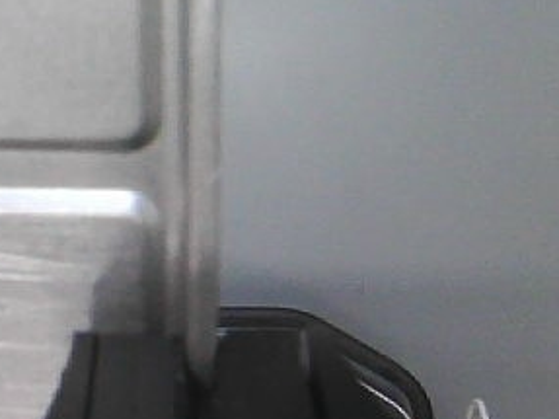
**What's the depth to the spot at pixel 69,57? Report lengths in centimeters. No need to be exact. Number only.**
11

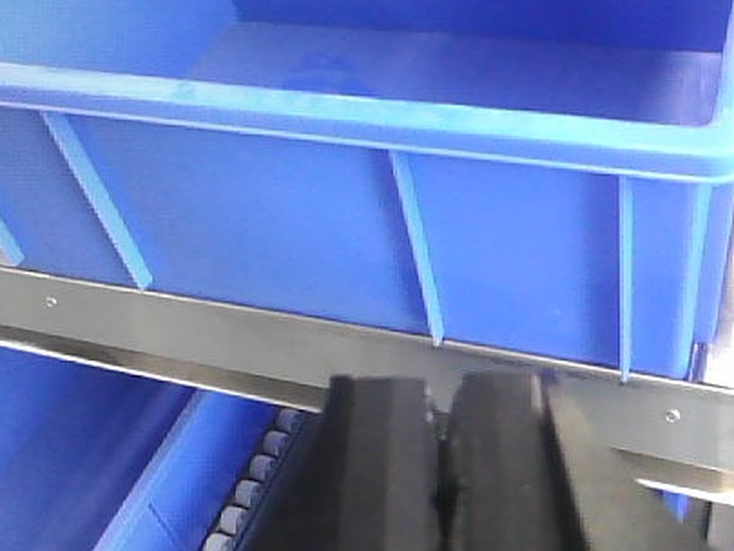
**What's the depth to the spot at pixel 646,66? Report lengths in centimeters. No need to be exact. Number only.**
63

